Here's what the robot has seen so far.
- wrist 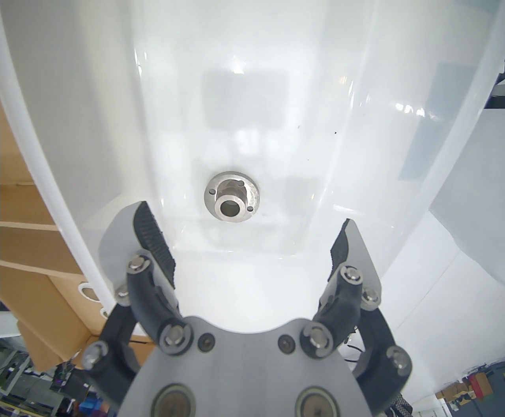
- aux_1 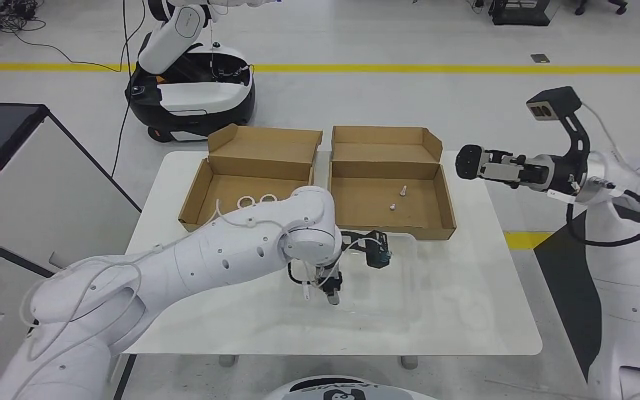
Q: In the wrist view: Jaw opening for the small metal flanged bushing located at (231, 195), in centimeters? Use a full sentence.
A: The width across the small metal flanged bushing located at (231, 195) works out to 5.5 centimetres.
